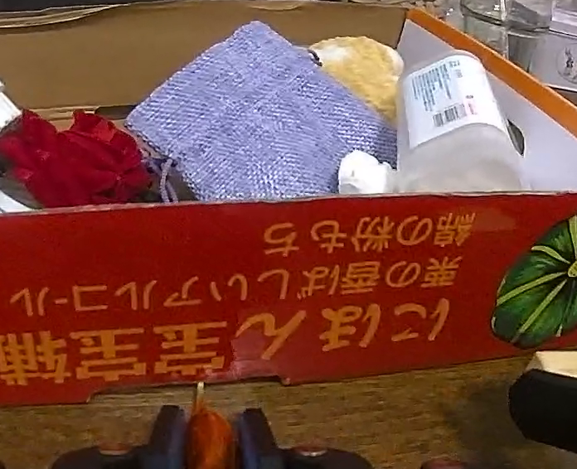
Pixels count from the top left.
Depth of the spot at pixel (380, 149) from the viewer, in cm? roughly 25.2 centimeters
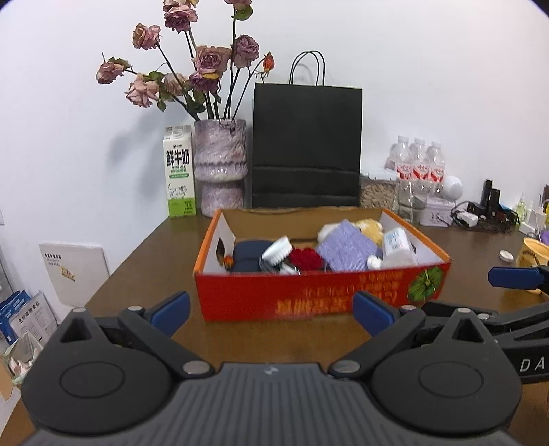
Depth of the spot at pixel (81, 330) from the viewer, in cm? roughly 7.2 centimeters
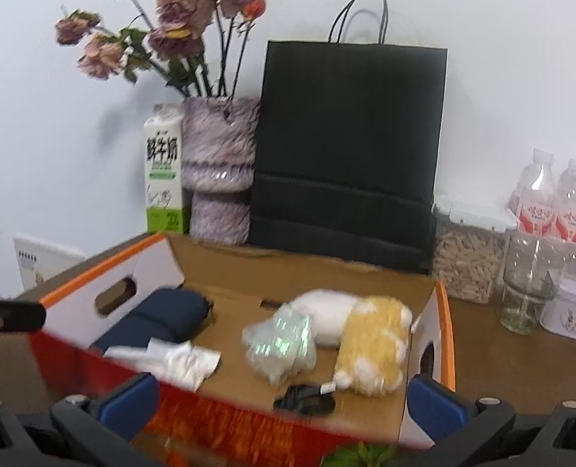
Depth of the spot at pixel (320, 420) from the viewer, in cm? roughly 27.0 centimeters
